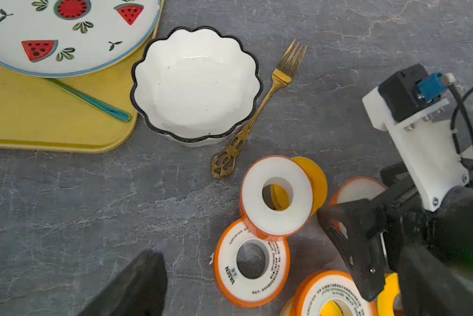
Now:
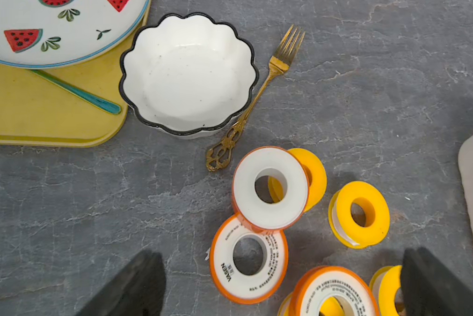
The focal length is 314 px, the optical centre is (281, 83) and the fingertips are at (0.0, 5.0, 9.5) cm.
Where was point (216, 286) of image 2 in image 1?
[220, 289]
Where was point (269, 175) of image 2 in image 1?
[276, 183]
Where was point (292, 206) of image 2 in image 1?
[297, 213]
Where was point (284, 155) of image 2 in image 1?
[289, 164]
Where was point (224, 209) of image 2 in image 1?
[228, 215]
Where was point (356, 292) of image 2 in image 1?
[356, 296]
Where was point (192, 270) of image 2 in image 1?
[196, 273]
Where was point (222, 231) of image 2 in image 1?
[226, 236]
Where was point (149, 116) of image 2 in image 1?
[158, 124]
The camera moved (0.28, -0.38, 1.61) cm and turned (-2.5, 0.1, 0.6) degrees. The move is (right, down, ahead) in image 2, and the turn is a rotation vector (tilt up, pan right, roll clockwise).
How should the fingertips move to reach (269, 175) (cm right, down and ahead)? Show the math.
In image 1: (276, 183)
Lens distortion: small
Corrected for the turn = (276, 183) rotated by (2.5, -0.1, -0.6) degrees = (276, 168)
Shift in x = 276 - 269 = 7 px, too small to triangulate
Depth by eye ~ 30.9 cm
Right of the camera ~ -1.1 cm
Down from the camera ~ 8.4 cm
Offset = (right, down, depth) - fingertips = (-1.1, 8.4, 30.9) - (0.0, 5.0, 9.5) = (-1.1, 3.4, 21.4) cm
Is that point where the fingertips would close? no
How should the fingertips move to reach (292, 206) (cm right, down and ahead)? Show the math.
In image 1: (297, 213)
Lens distortion: small
Corrected for the turn = (297, 213) rotated by (2.5, -0.1, -0.6) degrees = (297, 197)
Shift in y = 197 - 206 = -9 px, too small to triangulate
Depth by eye ~ 28.1 cm
Right of the camera ~ 1.0 cm
Down from the camera ~ 10.3 cm
Offset = (right, down, depth) - fingertips = (1.0, 10.3, 28.1) - (0.0, 5.0, 9.5) = (1.0, 5.3, 18.6) cm
Is that point where the fingertips would close? no
